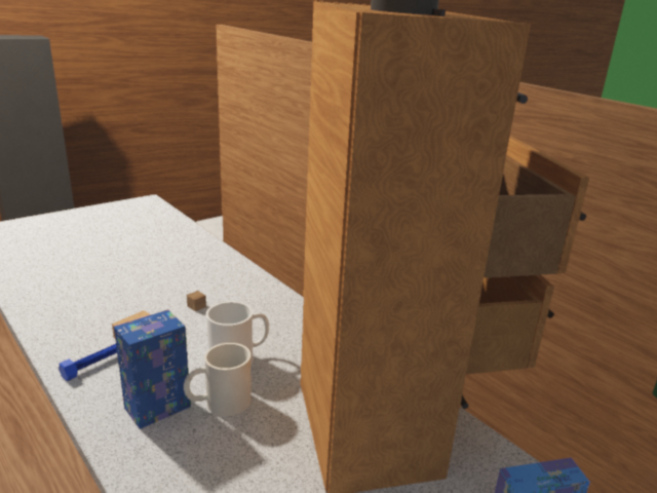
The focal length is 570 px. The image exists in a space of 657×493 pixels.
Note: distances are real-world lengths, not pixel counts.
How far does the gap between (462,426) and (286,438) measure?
29.6 centimetres

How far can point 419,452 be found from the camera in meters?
0.81

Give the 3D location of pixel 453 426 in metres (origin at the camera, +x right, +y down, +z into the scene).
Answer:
(0.179, 0.258, 0.802)

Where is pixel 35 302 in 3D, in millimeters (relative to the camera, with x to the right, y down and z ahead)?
(-627, 120, 1252)

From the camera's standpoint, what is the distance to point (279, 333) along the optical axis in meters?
1.18

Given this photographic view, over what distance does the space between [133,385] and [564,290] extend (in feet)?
2.54

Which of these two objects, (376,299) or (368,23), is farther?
(376,299)

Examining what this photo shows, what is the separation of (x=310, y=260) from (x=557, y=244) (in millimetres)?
360

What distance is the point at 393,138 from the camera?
601mm

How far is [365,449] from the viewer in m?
0.79

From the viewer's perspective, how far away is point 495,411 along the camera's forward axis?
49.57 inches

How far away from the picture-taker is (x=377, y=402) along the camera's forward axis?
754 millimetres

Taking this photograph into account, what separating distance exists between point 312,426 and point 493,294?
1.182 ft

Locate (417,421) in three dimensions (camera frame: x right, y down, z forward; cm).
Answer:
(12.4, 24.4, 78.3)

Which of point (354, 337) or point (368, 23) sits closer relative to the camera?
point (368, 23)

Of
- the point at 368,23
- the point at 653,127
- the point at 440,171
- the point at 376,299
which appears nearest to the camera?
the point at 368,23

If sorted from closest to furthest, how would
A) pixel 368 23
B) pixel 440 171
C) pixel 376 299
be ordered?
pixel 368 23
pixel 440 171
pixel 376 299

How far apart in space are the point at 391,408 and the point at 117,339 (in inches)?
17.22

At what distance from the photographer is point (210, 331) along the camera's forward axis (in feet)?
3.36

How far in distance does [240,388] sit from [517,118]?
699 mm

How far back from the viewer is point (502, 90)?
602 mm

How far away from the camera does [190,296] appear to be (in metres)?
1.24

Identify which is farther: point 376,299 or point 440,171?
point 376,299
